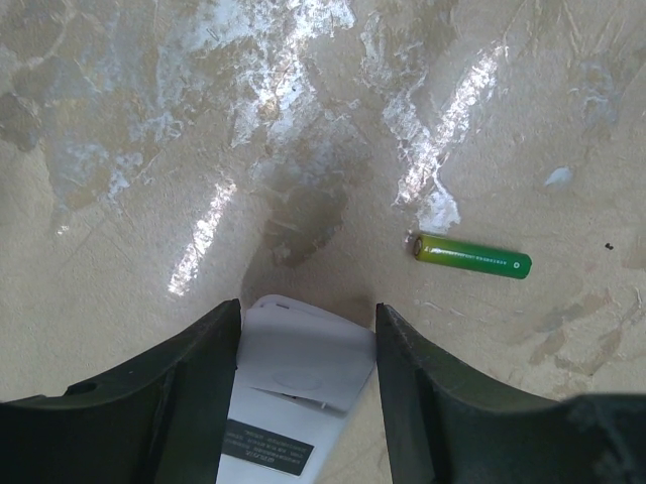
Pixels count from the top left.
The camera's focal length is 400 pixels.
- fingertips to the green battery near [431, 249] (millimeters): 51
